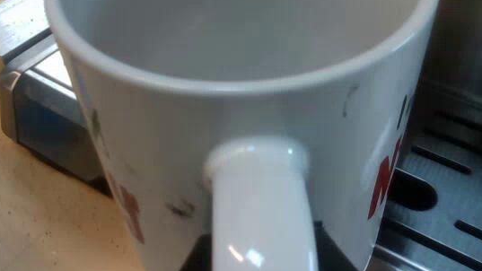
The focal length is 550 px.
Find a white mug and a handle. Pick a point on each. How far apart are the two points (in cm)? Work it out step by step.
White mug: at (243, 56), depth ~ 17.0 cm
Handle: at (266, 269), depth ~ 7.8 cm
Difference in the image plane ~ 4.6 cm
Depth difference = 17.0 - 7.8 = 9.2 cm
Distance = sqrt(difference in the image plane**2 + depth difference**2) = sqrt(4.6**2 + 9.2**2) = 10.3 cm
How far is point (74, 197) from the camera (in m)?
0.327
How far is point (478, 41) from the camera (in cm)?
27.3
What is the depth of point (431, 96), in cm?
30.2
